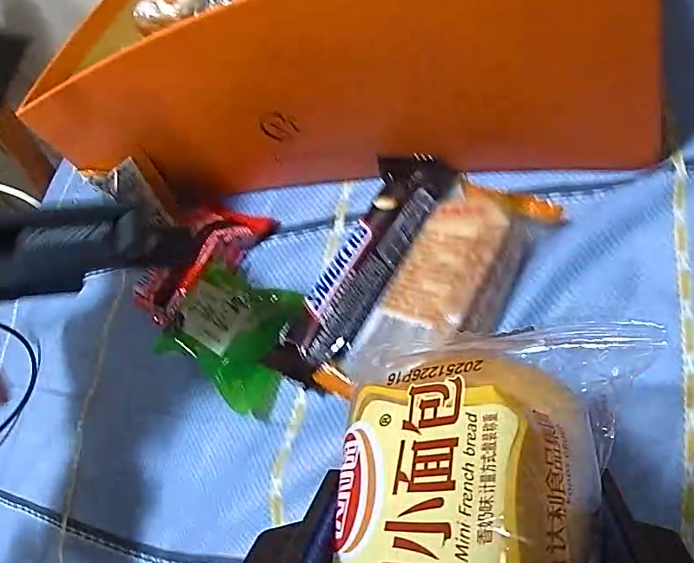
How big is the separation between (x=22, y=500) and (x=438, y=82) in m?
0.35

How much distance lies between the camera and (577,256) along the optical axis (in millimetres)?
193

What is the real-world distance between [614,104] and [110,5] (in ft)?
1.10

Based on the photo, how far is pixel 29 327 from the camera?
36.7cm

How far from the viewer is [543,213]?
205mm

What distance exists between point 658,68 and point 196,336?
8.11 inches

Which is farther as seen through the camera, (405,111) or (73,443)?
(73,443)

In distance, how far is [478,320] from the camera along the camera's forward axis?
0.18 m

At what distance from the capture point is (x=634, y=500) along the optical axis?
0.469ft

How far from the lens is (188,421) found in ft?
0.80

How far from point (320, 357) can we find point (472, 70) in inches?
4.85

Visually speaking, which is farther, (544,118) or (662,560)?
(544,118)

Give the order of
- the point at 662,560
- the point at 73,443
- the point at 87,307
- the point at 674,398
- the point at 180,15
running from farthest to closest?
1. the point at 87,307
2. the point at 73,443
3. the point at 180,15
4. the point at 674,398
5. the point at 662,560

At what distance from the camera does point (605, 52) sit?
0.504 feet

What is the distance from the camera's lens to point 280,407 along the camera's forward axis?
0.727 ft

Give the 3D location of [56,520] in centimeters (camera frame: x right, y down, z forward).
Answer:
(-18.4, 13.1, 26.5)

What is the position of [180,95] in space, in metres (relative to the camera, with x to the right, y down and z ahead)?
(-0.080, -0.086, 0.231)

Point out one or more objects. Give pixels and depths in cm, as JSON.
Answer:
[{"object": "bread packet", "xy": [460, 518], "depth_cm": 7.8}, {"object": "orange box", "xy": [380, 67], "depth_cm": 19.2}]
